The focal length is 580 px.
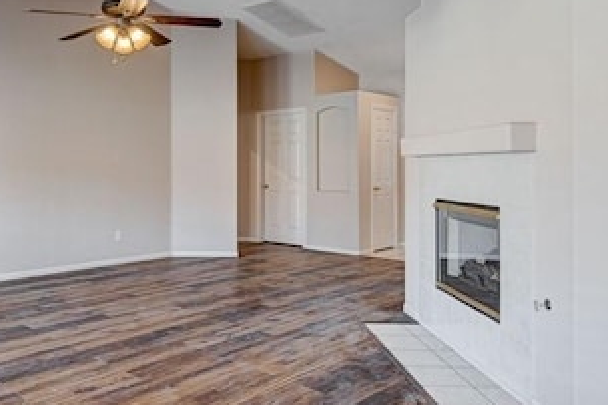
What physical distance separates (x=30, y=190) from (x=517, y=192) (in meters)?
4.96

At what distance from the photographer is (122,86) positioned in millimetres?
6860

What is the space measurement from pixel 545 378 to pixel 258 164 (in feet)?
21.3

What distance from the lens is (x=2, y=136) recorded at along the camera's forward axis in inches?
228

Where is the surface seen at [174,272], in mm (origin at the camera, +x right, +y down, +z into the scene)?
(-1535, 804, 6644)

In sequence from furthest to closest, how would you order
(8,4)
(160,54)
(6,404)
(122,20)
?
1. (160,54)
2. (8,4)
3. (122,20)
4. (6,404)

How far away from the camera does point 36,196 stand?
6117 millimetres

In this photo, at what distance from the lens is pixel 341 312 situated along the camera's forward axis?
5193 millimetres

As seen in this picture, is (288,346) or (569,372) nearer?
(569,372)

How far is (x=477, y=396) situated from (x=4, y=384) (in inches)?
108

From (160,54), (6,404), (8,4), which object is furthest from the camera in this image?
(160,54)

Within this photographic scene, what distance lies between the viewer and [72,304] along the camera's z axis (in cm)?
512

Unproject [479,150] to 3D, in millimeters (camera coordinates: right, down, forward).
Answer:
(988, -314, 3547)

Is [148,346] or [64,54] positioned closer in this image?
[148,346]

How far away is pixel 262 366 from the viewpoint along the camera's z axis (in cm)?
380

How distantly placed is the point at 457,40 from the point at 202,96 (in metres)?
4.25

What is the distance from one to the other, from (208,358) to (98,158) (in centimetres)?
368

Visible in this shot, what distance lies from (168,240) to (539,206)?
531 cm

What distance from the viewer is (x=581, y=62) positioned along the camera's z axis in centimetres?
286

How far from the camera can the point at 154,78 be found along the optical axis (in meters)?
7.19

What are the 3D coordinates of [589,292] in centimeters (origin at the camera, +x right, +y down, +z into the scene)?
(127, 40, 293)

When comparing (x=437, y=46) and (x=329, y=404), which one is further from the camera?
(x=437, y=46)

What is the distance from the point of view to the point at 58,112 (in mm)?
6245
